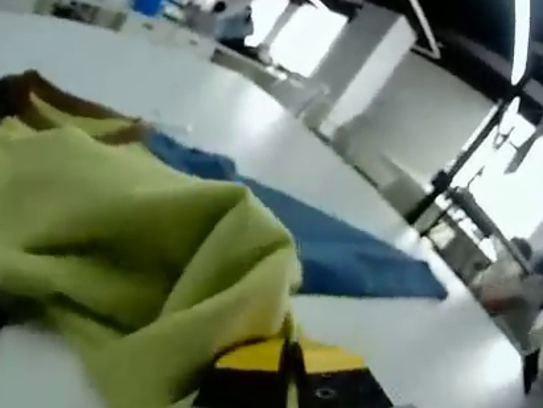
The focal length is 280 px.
Of the two, pixel [57, 210] and pixel [459, 145], the farther is pixel [459, 145].
A string stretched from pixel [222, 180] to pixel [204, 306] would measure 16.7cm.
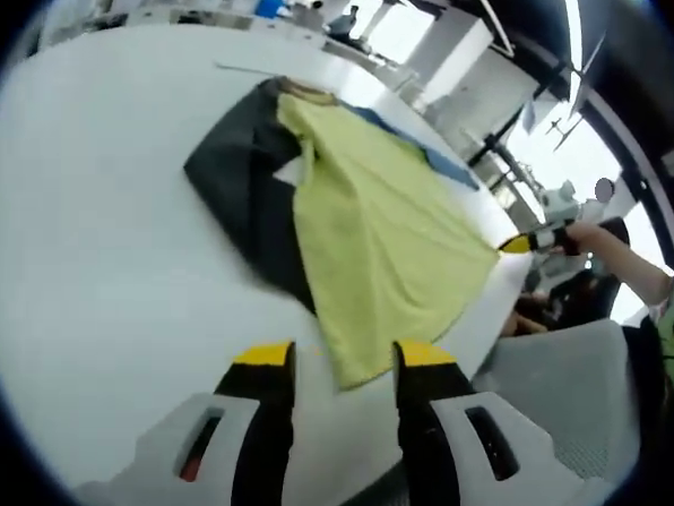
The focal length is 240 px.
Of the two, pixel [482, 335] and pixel [348, 289], the farther is pixel [482, 335].
A string stretched from pixel [144, 232] to pixel [213, 251] would measure 5.2cm.
